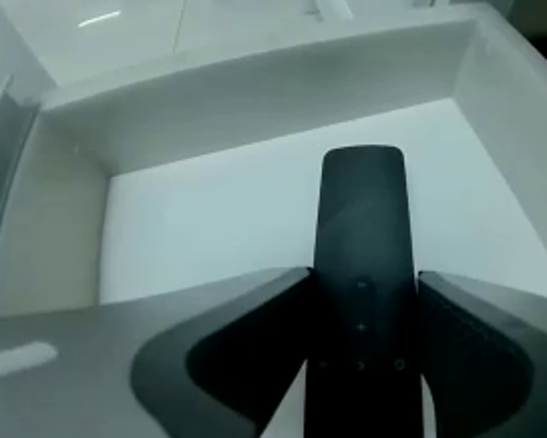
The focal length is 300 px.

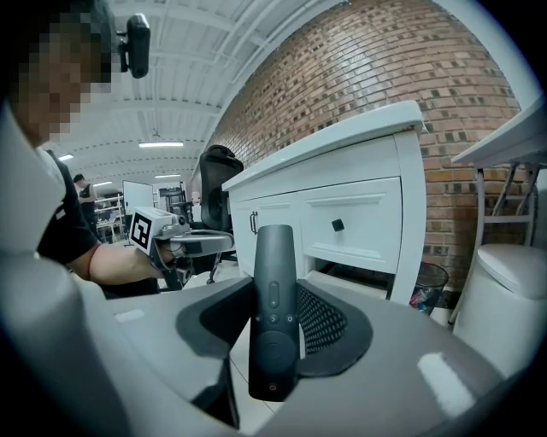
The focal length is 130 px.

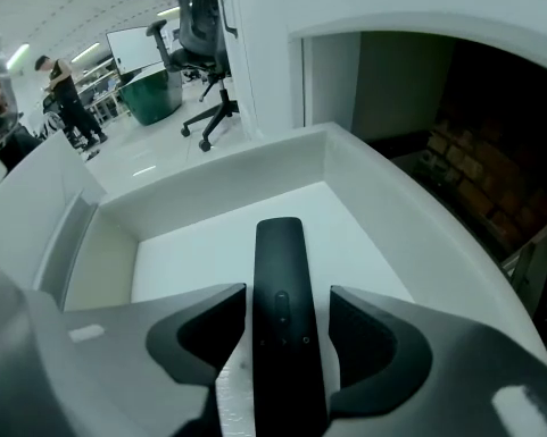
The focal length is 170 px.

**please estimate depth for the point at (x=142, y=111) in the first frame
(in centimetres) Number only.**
13.8

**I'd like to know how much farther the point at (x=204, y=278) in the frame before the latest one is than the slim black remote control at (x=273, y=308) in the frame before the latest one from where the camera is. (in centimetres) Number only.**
97.1

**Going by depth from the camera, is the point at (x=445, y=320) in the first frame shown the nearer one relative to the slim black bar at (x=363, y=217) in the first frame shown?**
yes

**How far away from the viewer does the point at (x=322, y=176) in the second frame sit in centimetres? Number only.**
34.4

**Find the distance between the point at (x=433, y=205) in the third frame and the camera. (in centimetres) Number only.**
7.8

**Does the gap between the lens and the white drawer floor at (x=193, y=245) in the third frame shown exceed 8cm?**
yes

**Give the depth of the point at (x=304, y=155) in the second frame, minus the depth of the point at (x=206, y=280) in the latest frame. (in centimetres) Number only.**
21.7

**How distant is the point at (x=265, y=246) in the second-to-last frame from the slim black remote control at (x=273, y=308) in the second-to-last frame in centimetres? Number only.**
5.2

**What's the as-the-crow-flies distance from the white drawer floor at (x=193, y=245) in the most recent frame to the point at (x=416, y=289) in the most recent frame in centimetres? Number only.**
18.5

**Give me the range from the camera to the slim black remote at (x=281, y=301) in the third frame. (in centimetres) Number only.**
11.1

